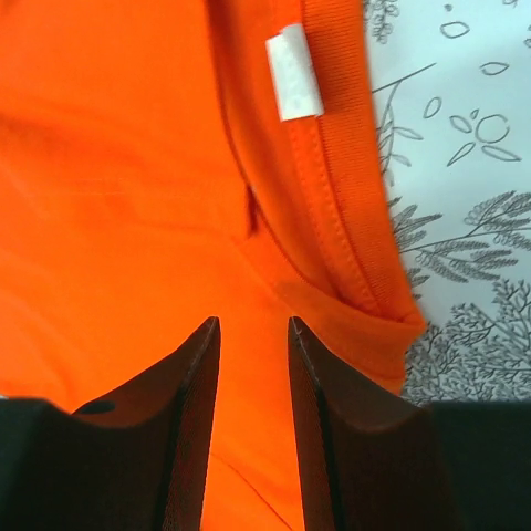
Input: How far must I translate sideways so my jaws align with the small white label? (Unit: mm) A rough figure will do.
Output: Right 10 millimetres.
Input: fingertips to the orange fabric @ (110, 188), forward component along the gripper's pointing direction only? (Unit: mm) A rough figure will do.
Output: 73 millimetres.
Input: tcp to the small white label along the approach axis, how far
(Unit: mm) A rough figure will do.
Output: 57 millimetres.
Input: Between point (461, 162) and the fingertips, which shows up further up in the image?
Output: Point (461, 162).
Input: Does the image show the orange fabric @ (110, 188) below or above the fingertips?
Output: Above.
